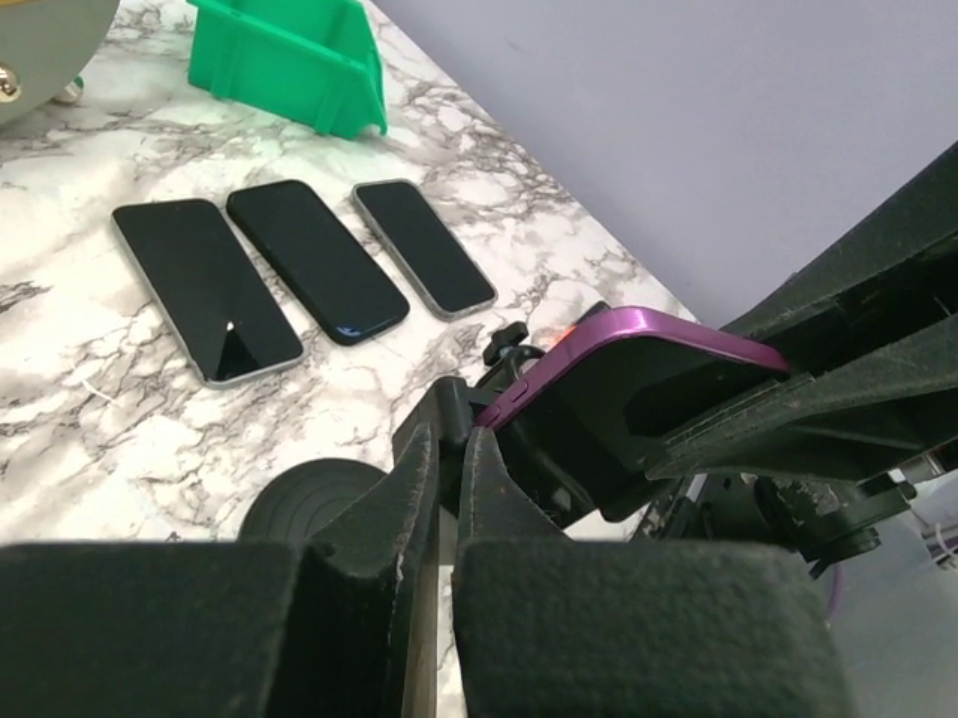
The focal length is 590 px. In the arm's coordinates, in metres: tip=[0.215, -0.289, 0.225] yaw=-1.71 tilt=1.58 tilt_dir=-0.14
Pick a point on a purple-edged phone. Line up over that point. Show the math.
Purple-edged phone: pixel (636, 370)
Going straight down, the gripper lands at: (270, 646)
Error right in the picture ≈ 0.025 m
Error up in the picture ≈ 0.003 m
Picture right, in the arm's axes = (cos(yaw), sin(yaw)) = (cos(-1.71), sin(-1.71)) = (-0.139, -0.990)
Picture up, in the arm's axes = (-sin(yaw), cos(yaw)) = (0.990, -0.139)
Move = error right × picture right + error up × picture up = 0.025 × (-0.139, -0.990) + 0.003 × (0.990, -0.139) = (-0.001, -0.025) m
Target = tip + move = (0.215, -0.289) + (-0.001, -0.025) = (0.214, -0.314) m
Length of the move = √((-0.001)² + (-0.025)²) = 0.025 m
Already lined up (within 0.02 m)? 0.025 ≥ 0.02, so no
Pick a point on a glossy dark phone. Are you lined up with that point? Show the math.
Glossy dark phone: pixel (454, 287)
Going straight down, the gripper lands at: (270, 646)
Error right in the picture ≈ 0.086 m
Error up in the picture ≈ 0.295 m
Picture right, in the arm's axes = (cos(yaw), sin(yaw)) = (cos(-1.71), sin(-1.71)) = (-0.139, -0.990)
Picture up, in the arm's axes = (-sin(yaw), cos(yaw)) = (0.990, -0.139)
Move = error right × picture right + error up × picture up = 0.086 × (-0.139, -0.990) + 0.295 × (0.990, -0.139) = (0.280, -0.126) m
Target = tip + move = (0.215, -0.289) + (0.280, -0.126) = (0.495, -0.415) m
Length of the move = √(0.280² + (-0.126)²) = 0.307 m
Lined up (within 0.02 m)? 0.307 ≥ 0.02, so no
